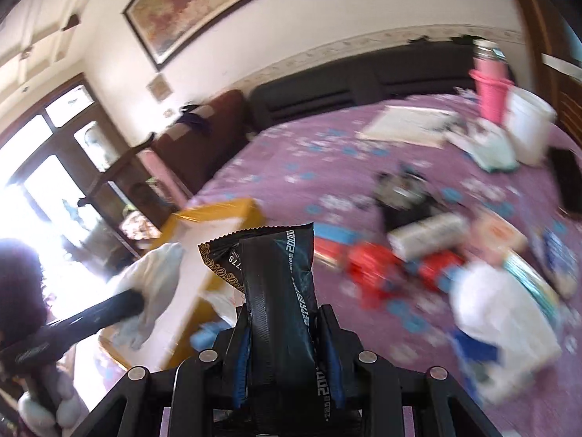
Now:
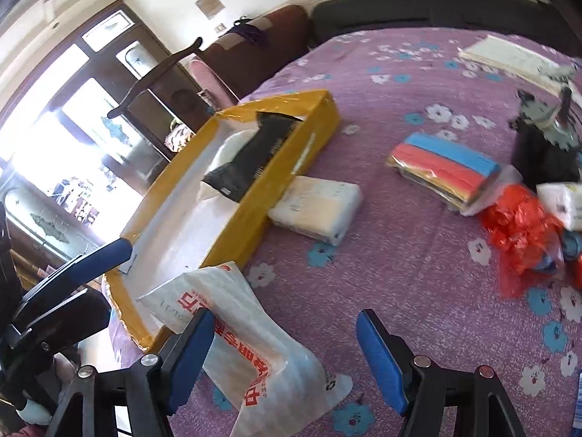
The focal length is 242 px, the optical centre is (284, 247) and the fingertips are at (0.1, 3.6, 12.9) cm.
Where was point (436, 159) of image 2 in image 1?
[316, 240]
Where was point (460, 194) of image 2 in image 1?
[330, 259]
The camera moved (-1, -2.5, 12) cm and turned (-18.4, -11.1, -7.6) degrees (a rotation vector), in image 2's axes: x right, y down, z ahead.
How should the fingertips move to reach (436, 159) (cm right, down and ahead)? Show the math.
Same point in image 1: (316, 240)
Lens distortion: too large to triangulate
Depth by eye: about 13.8 cm
Right of the camera: about 10.8 cm
Down from the camera: about -6.2 cm
From the fingertips = (right, down, depth) - fingertips = (10.8, -6.2, 13.8) - (0.1, 3.6, 12.9) = (10.7, -9.8, 0.9) cm
Between the fingers? no
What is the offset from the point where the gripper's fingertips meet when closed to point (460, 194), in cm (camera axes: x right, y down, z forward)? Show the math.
Same point in image 1: (330, 259)
Lens distortion: too large to triangulate
Depth by eye: about 11.7 cm
Right of the camera: about 10.8 cm
Down from the camera: about -3.3 cm
From the fingertips = (right, down, depth) - fingertips = (10.8, -3.3, 11.7) - (0.1, 3.6, 12.9) = (10.7, -6.9, -1.2) cm
Between the fingers? no
